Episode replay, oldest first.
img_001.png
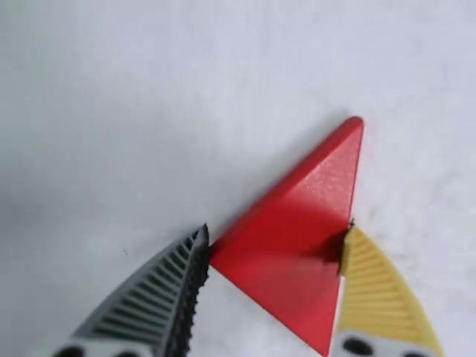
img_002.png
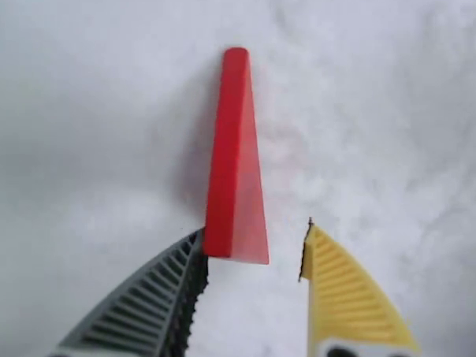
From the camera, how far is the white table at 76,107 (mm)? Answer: 125
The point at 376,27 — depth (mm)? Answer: 117
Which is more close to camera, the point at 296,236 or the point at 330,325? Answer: point at 330,325
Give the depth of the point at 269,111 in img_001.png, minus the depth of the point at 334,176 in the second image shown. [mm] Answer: -41
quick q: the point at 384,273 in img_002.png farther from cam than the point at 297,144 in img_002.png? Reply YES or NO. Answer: YES
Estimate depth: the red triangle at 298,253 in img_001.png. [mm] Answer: 113
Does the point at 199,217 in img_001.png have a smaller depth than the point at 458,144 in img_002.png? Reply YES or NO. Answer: YES
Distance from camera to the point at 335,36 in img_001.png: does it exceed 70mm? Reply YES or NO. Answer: YES
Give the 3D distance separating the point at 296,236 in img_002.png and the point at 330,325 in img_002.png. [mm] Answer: 71
